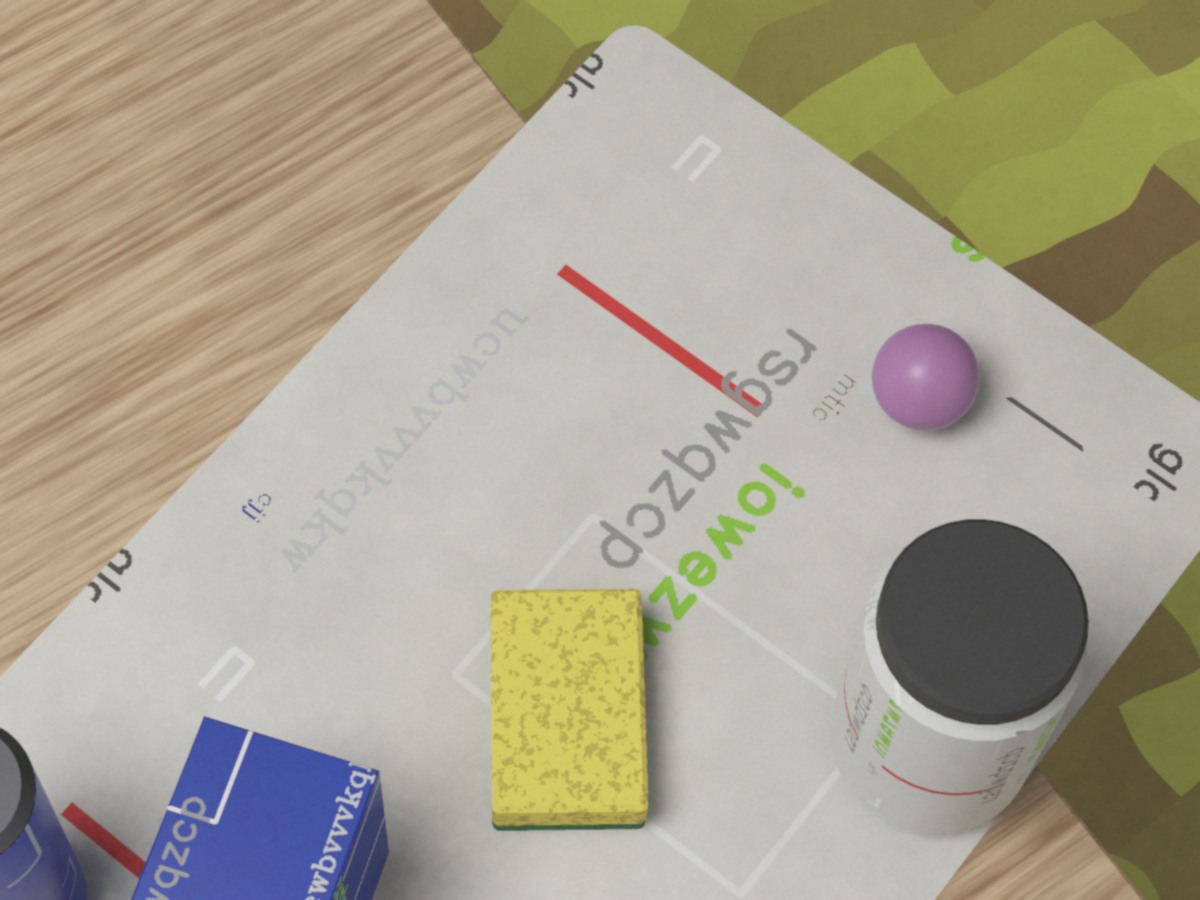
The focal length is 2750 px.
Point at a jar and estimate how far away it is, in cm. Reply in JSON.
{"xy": [958, 675], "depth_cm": 92.4}
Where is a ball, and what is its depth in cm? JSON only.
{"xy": [925, 377], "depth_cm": 107.5}
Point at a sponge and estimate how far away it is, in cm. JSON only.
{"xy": [568, 710], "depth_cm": 102.8}
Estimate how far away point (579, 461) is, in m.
1.099
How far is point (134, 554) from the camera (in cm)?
107.5
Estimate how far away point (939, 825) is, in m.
1.023
